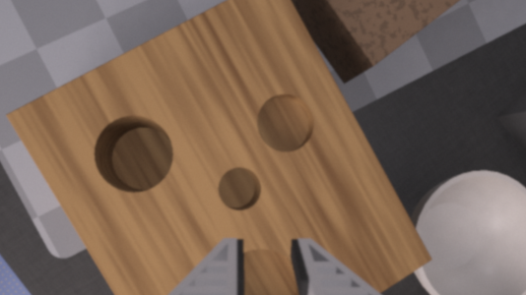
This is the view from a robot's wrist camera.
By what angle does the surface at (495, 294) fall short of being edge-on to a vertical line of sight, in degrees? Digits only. 19
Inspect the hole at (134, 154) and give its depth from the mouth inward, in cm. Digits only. 4.2
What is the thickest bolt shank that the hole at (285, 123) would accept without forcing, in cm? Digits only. 2.7
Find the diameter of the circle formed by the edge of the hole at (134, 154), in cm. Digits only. 3.4
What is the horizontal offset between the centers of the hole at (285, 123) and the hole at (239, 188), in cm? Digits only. 3.7
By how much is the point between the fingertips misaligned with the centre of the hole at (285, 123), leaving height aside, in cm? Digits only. 5.2
